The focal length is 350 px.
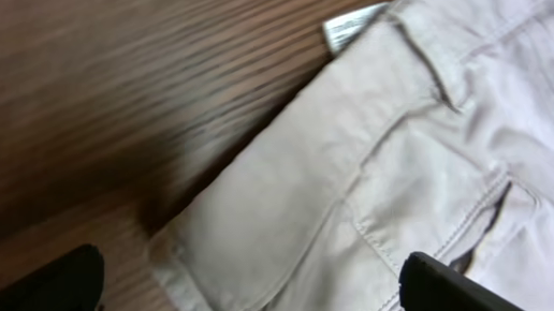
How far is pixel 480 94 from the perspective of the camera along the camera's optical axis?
16.7cm

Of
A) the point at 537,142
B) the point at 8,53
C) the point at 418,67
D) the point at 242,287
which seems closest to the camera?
the point at 8,53

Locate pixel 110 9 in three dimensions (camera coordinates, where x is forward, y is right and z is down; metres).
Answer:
(0.119, -0.060, -0.053)

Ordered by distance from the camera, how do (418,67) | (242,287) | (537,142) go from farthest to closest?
1. (537,142)
2. (418,67)
3. (242,287)

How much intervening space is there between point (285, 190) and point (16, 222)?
9.5cm

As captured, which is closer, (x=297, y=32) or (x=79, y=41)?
(x=79, y=41)

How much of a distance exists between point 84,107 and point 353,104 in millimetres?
104

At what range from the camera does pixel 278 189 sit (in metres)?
0.139

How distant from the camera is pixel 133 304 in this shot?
0.415ft

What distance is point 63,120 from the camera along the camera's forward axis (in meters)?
0.116

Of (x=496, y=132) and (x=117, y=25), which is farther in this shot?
(x=496, y=132)

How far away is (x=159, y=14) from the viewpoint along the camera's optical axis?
12.5 centimetres

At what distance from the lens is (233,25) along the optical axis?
135mm

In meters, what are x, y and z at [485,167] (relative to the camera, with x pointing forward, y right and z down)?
(0.166, 0.096, 0.006)

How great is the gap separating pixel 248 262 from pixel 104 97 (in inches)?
3.23

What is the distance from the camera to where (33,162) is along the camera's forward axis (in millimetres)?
113

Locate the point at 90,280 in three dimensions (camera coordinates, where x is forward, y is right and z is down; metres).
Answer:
(0.087, -0.048, 0.032)

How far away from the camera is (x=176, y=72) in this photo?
0.128 m

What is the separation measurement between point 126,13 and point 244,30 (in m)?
0.045

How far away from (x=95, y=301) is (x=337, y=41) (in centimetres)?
13.1

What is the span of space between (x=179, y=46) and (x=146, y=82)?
0.018m

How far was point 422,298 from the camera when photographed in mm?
89
